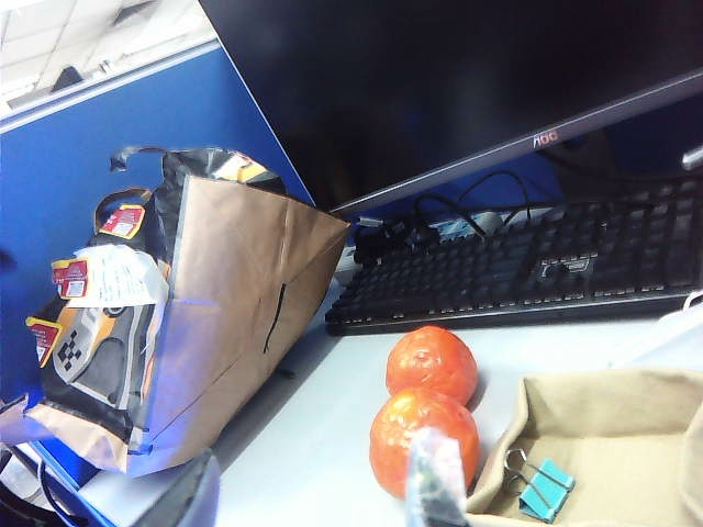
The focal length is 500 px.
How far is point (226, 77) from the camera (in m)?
0.880
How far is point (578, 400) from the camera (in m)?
0.323
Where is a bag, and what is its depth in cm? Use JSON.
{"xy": [147, 376], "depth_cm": 46.2}
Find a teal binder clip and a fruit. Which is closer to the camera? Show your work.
Teal binder clip: at (543, 499), depth: about 29.4 cm
Fruit: at (431, 357), depth: about 39.5 cm
Comparison: 29.4 < 39.5
Closer to the camera: teal binder clip
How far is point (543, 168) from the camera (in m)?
0.658
